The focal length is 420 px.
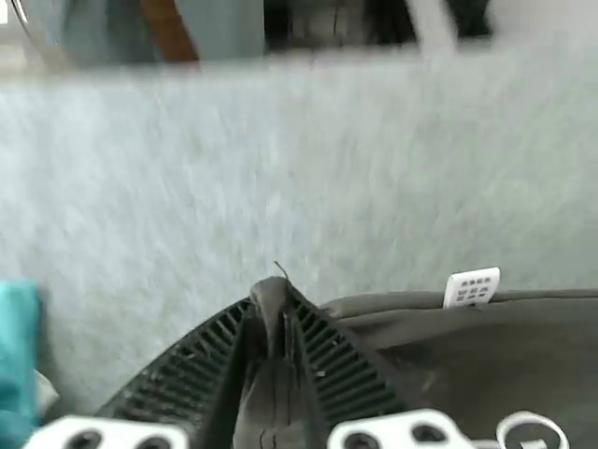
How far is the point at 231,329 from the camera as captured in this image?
0.110m

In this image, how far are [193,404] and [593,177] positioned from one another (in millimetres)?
332

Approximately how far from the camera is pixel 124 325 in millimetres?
268

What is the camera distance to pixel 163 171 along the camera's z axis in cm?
30.0

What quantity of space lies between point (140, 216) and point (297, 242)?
0.108 meters

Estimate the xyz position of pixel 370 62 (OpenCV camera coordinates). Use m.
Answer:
(0.063, -0.122, 0.329)

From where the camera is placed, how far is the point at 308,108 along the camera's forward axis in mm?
317

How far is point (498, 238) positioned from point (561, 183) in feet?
0.212

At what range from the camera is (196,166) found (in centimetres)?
30.2

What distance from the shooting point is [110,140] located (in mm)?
306

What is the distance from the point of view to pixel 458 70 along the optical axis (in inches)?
12.90

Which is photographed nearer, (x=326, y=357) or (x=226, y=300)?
(x=326, y=357)

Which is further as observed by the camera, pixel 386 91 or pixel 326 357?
pixel 386 91

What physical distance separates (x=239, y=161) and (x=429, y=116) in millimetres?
144

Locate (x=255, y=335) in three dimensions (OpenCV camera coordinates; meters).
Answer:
(-0.009, 0.032, 0.117)

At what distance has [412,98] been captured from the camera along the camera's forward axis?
320 millimetres
